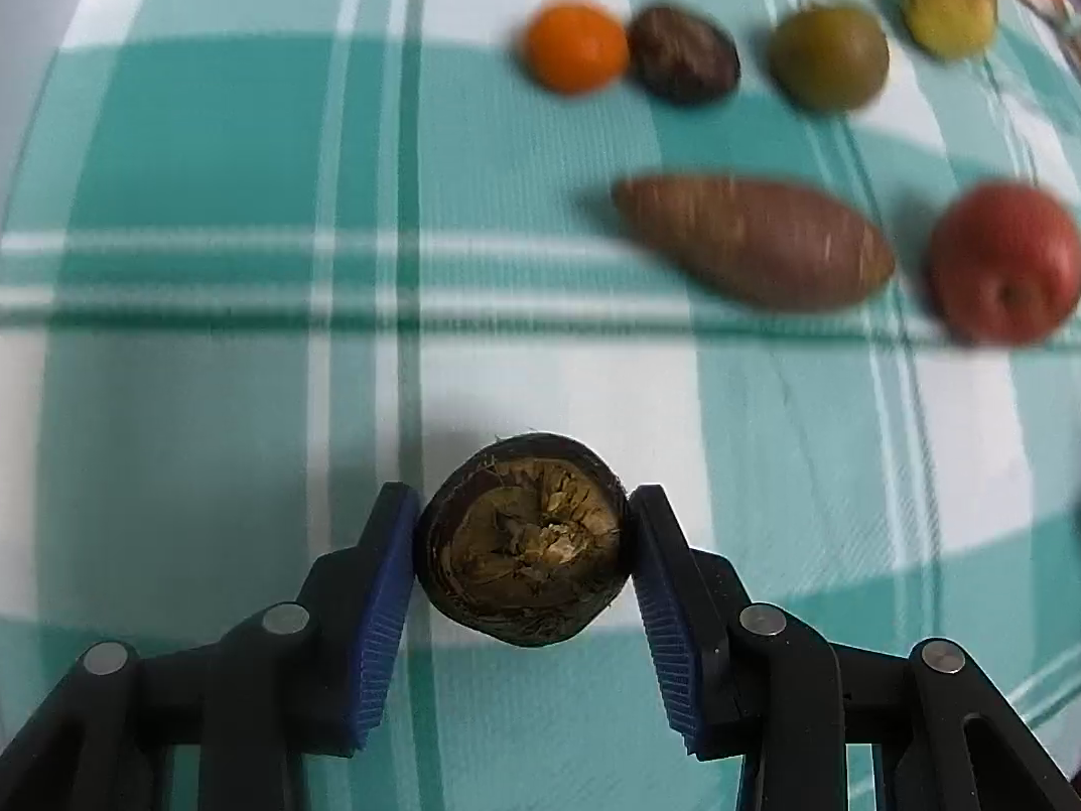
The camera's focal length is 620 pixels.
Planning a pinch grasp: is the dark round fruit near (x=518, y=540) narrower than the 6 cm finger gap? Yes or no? Yes.
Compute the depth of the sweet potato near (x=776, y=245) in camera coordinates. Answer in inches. 6.0 in.
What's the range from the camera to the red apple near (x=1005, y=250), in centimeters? 16.4 cm.
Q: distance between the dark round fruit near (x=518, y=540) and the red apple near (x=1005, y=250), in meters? 0.190 m.
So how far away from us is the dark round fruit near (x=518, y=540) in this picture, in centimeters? 10.3 cm.
